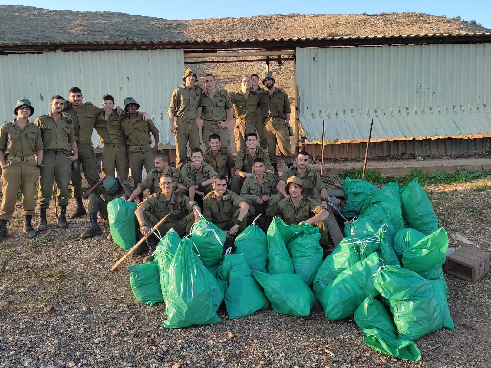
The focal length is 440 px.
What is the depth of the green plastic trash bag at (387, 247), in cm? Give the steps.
Opposite edges: (382, 224), (396, 266)
Physical size ≈ 40.4 cm
Apparent size = sqrt((396 - 382)^2 + (266 - 224)^2) = 44 px
Depth = focal length * physical size / apparent size = 440 * 40.4 / 44 = 404.0 cm
